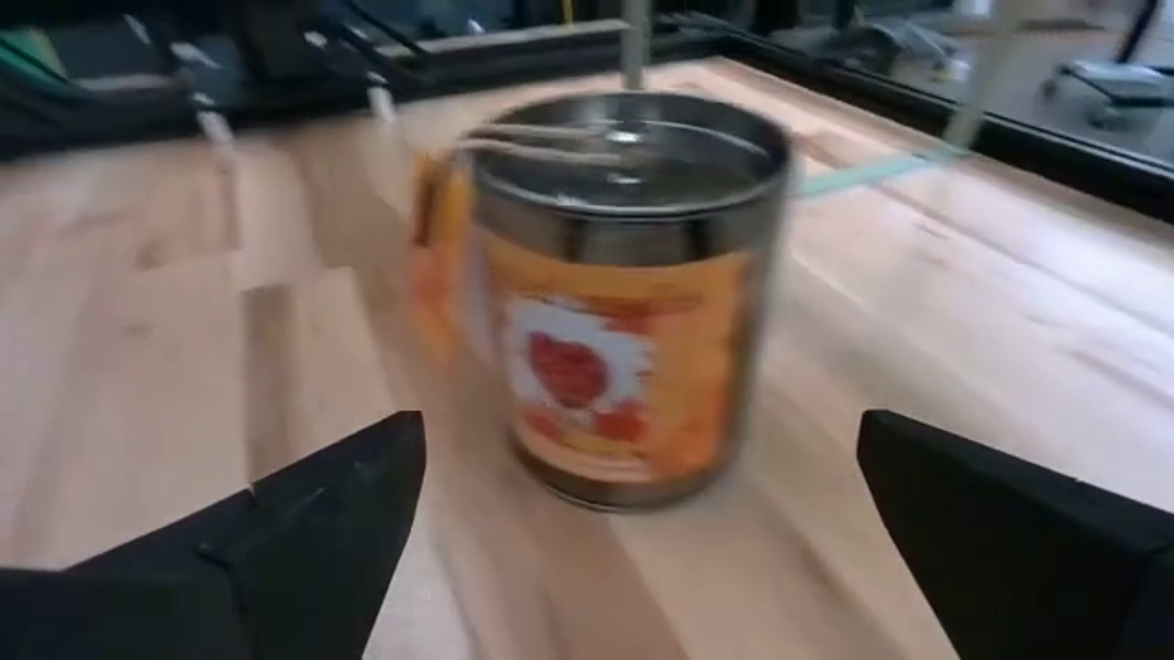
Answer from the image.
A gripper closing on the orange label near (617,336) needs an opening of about 5.6 centimetres.
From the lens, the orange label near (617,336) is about 12.7 centimetres away.
